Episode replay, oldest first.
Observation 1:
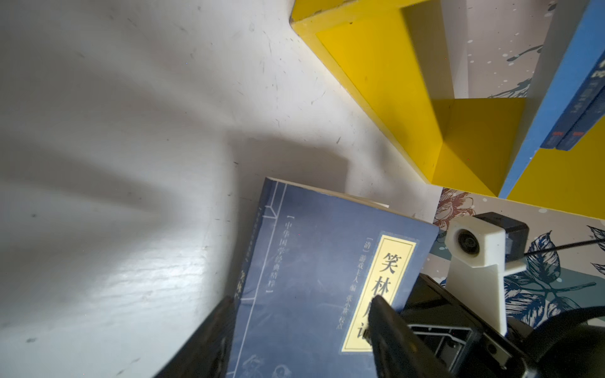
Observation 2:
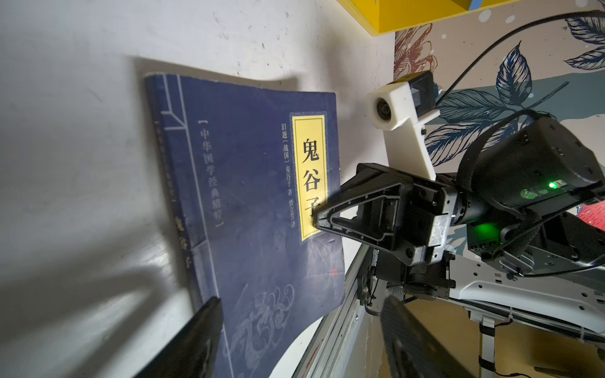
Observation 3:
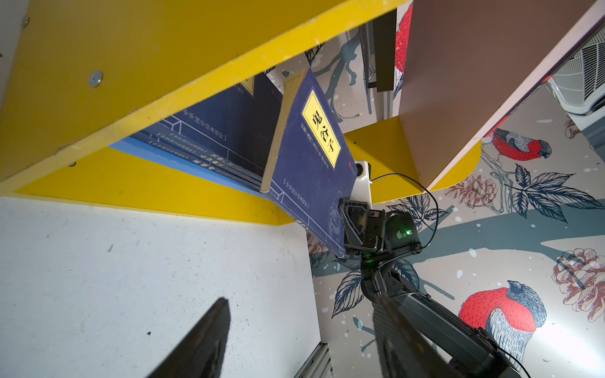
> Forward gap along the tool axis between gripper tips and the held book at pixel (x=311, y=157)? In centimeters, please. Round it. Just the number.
15
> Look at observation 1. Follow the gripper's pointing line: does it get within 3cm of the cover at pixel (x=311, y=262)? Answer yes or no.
yes
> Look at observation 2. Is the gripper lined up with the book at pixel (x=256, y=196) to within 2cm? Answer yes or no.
no
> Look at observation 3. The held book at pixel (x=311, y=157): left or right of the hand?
right
